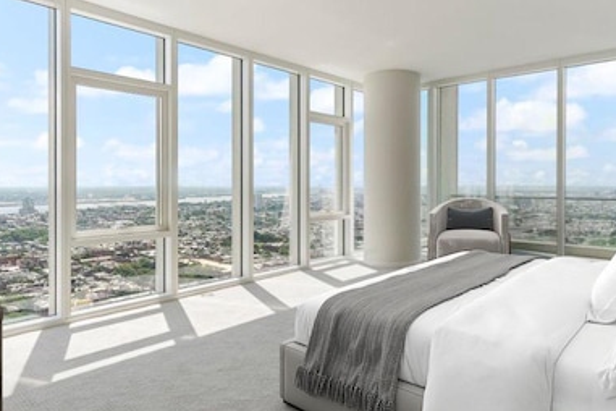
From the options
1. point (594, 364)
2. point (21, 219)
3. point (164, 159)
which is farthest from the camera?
point (164, 159)

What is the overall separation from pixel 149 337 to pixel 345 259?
3.40 m

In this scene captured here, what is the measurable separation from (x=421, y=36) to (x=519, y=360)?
388cm

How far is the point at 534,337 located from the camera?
5.15 feet

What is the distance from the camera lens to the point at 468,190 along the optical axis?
6328 millimetres

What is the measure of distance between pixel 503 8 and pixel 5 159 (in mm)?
4299

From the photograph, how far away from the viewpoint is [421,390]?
6.05ft

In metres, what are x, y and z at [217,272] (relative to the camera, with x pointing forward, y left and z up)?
(5.25, 0.96, -0.73)

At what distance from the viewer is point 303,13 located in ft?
13.3

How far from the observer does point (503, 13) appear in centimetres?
382

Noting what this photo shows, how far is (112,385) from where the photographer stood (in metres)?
2.88

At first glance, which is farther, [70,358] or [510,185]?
[510,185]

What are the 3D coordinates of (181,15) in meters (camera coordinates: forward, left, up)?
(4.24, 1.13, 1.77)

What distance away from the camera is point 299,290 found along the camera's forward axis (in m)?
4.93

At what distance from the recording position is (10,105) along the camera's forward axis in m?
3.84

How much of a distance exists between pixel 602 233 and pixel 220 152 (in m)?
4.63

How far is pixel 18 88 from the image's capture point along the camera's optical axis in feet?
12.7

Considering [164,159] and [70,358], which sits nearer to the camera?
[70,358]

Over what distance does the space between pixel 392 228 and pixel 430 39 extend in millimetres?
2550

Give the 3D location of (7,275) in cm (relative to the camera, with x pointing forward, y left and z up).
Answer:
(394, 231, -53)

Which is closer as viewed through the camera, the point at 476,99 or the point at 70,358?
the point at 70,358

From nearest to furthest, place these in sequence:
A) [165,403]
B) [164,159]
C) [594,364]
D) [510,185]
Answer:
[594,364]
[165,403]
[164,159]
[510,185]

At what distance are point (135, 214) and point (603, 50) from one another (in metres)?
5.46
